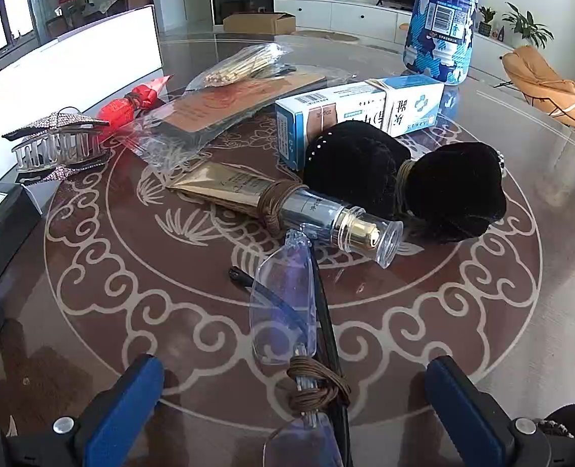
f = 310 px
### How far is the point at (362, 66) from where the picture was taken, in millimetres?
351

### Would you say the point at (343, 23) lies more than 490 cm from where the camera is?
no

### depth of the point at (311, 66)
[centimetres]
32.6

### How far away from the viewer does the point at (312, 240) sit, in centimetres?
13.8

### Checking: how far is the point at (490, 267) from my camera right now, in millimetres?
140

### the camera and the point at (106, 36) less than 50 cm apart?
yes

